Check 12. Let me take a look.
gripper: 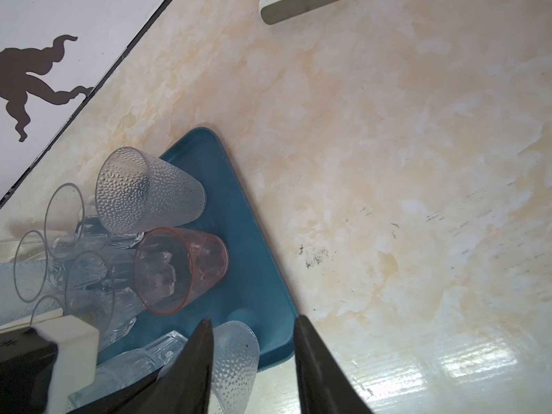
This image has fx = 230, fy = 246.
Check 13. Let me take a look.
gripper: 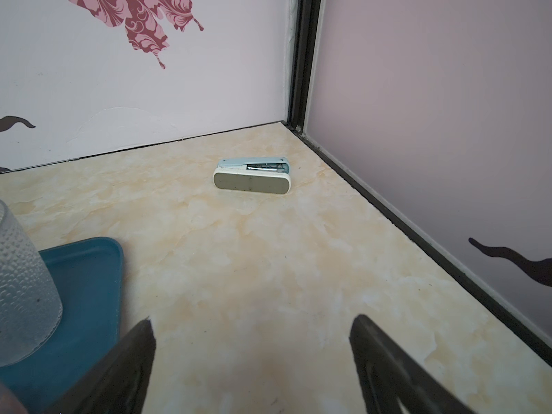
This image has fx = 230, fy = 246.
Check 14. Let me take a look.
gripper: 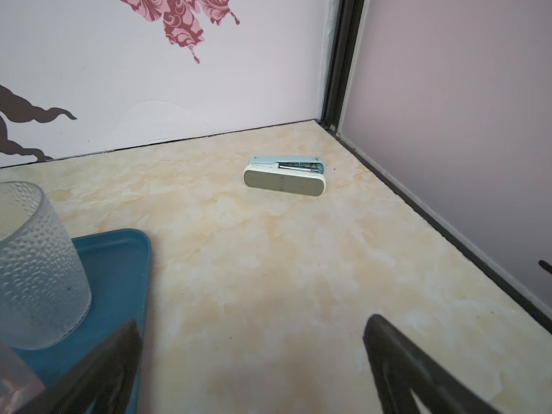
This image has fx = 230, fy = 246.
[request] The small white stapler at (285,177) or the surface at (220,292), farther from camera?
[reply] small white stapler at (285,177)
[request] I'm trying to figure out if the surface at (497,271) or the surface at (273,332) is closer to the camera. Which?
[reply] surface at (273,332)
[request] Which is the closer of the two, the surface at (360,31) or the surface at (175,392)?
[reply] surface at (175,392)
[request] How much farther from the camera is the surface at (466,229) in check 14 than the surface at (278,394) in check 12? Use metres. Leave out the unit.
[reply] 0.063
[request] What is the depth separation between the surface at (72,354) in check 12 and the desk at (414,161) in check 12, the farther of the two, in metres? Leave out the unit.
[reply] 0.107
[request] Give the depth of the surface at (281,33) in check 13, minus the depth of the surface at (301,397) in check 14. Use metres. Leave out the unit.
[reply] 0.292
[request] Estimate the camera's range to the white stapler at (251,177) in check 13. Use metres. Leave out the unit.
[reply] 0.313
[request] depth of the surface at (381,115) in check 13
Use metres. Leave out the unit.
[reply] 0.358
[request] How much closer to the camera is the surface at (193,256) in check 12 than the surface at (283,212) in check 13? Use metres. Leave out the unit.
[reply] 0.096
